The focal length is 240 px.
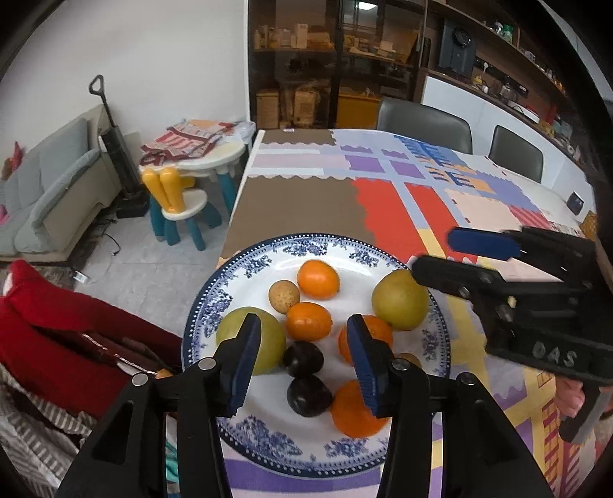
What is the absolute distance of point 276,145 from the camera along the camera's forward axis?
44.7 centimetres

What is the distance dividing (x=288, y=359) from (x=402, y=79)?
55.10 inches

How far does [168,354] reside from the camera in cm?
31.2

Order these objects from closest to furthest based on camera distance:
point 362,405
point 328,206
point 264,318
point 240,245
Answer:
point 362,405
point 264,318
point 240,245
point 328,206

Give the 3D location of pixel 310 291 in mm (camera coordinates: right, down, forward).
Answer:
(5, 25, 195)

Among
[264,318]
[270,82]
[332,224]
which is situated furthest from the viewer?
[270,82]

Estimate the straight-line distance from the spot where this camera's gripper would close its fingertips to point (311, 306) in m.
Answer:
0.040

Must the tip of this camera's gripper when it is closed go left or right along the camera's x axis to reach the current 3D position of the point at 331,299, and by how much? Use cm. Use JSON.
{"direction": "right", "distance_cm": 2.5}

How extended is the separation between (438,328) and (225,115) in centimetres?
157.8

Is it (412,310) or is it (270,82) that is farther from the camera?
(270,82)

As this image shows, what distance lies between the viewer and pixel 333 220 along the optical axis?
28.4cm

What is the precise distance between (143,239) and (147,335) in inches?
50.97

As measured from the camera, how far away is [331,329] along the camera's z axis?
18.6cm

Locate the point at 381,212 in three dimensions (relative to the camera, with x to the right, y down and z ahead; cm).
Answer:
(10.5, -6.4, 30.1)

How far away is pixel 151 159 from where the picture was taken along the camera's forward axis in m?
0.914

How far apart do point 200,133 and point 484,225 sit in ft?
4.337

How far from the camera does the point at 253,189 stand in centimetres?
32.5

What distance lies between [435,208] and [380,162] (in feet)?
0.507

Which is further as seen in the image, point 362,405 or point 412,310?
point 412,310

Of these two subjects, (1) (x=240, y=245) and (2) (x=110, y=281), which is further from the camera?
(2) (x=110, y=281)

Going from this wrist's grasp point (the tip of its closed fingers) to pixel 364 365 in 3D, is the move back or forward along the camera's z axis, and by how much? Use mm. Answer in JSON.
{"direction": "back", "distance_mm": 48}

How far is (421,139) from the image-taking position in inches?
22.40

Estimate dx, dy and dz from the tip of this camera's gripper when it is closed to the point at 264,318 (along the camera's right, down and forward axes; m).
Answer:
(-0.025, 0.003, 0.018)

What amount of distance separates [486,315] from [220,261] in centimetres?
22.4

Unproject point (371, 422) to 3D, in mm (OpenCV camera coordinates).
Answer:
(40, 96, 112)

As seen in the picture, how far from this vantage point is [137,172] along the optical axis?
1346mm

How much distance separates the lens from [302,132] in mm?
509
